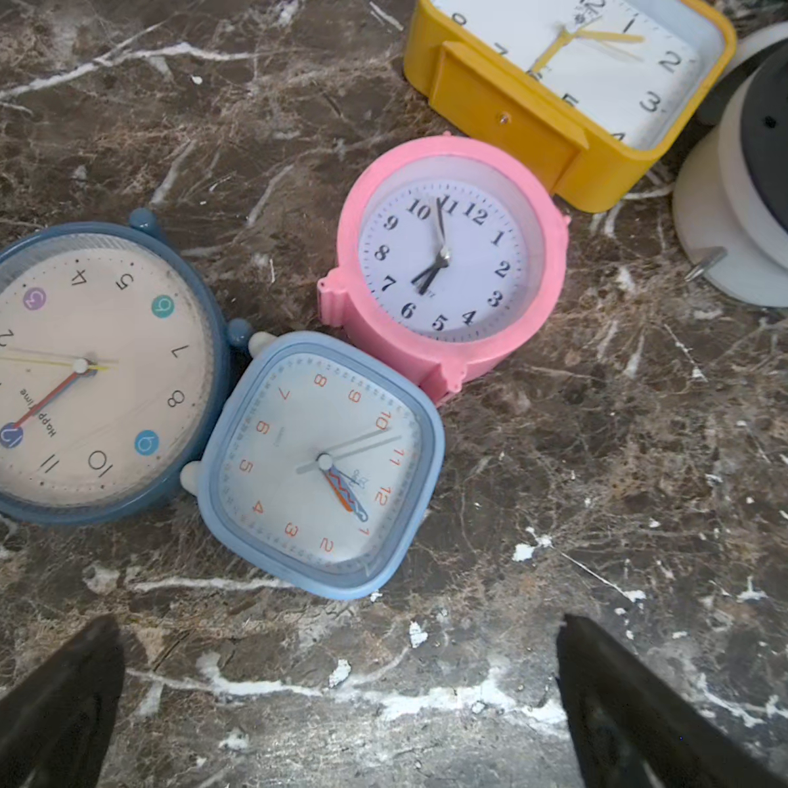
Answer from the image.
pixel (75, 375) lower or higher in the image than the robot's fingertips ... higher
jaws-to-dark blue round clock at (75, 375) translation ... 11.5 cm to the left, 0.8 cm up, 11.2 cm forward
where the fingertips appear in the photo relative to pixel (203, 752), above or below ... above
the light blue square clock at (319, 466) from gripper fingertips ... 9.0 cm
